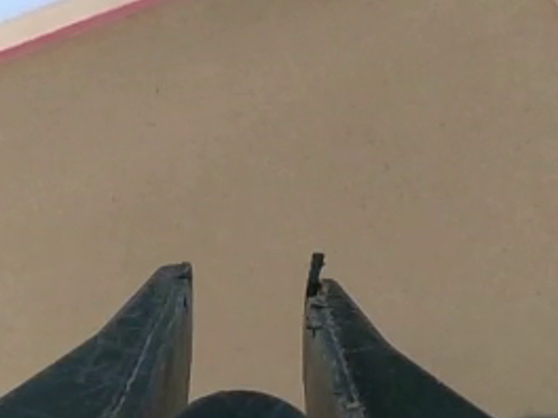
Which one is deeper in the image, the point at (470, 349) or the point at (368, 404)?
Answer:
point at (470, 349)
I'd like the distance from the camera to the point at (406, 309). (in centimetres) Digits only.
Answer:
33.7
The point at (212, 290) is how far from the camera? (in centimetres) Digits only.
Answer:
33.5
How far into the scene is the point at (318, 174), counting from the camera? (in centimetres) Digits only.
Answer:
35.6
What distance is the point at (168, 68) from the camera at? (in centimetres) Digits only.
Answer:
37.1
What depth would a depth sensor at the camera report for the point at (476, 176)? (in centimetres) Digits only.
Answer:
35.9
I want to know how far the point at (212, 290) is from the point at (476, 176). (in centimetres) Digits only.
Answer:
12.4
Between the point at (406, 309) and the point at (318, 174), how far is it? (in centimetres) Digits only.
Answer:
6.8
